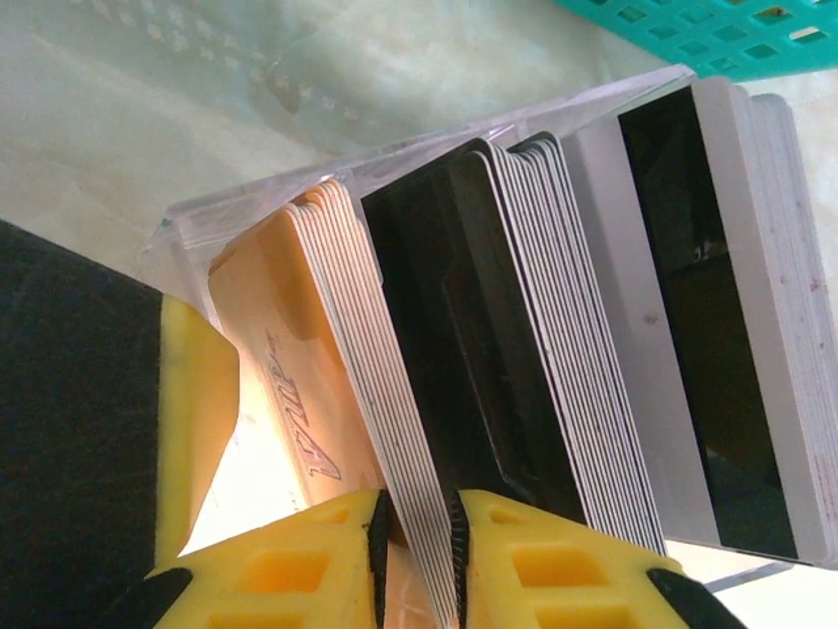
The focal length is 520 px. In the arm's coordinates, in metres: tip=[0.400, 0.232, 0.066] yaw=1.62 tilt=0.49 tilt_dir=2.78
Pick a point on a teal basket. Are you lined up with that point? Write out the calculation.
Teal basket: pixel (743, 39)
Spot straight below the gripper: (422, 514)
Gap right in the picture ≈ 0.090 m
Gap up in the picture ≈ 0.108 m
Picture right, in the arm's axes = (cos(yaw), sin(yaw)) = (cos(1.62), sin(1.62)) = (-0.049, 0.999)
Picture up, in the arm's axes = (-sin(yaw), cos(yaw)) = (-0.999, -0.049)
Move = gap right × picture right + gap up × picture up = 0.090 × (-0.049, 0.999) + 0.108 × (-0.999, -0.049) = (-0.112, 0.085) m
Target = tip + move = (0.400, 0.232) + (-0.112, 0.085) = (0.288, 0.317) m
Distance to move = √((-0.112)² + 0.085²) = 0.141 m
Lined up (within 0.02 m)? 0.141 ≥ 0.02, so no
